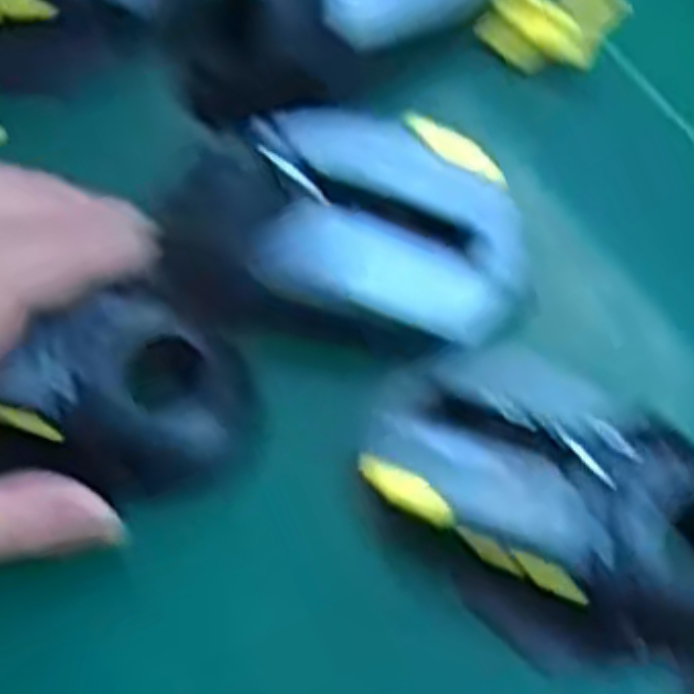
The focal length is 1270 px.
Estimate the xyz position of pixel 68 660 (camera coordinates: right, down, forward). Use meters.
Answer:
(-0.080, 0.091, 0.375)

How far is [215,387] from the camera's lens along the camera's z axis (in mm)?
389

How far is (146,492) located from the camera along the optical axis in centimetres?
38.6

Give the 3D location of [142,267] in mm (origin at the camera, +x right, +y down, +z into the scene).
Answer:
(-60, -23, 399)

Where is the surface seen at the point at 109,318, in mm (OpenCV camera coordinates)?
(-68, -7, 387)

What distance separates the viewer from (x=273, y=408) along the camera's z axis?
1.280ft

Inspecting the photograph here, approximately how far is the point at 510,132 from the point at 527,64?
2.3 centimetres

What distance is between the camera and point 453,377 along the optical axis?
15.13 inches

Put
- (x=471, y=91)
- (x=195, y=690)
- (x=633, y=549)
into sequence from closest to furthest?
(x=633, y=549) → (x=195, y=690) → (x=471, y=91)

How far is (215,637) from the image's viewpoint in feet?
1.23

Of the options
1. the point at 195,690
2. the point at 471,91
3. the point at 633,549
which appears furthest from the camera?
the point at 471,91

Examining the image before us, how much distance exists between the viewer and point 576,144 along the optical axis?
1.518 ft

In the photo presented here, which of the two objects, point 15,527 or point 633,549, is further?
point 15,527

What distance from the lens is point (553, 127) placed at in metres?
0.46

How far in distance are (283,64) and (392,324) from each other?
11.2cm

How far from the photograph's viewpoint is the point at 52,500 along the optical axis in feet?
1.25

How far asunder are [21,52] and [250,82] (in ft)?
0.26

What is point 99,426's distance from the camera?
1.261 feet

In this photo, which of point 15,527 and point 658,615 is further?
point 15,527

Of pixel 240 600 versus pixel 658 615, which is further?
pixel 240 600

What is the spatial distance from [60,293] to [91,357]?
19 mm

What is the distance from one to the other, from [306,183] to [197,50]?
80mm

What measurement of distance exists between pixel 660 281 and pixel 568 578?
0.20m
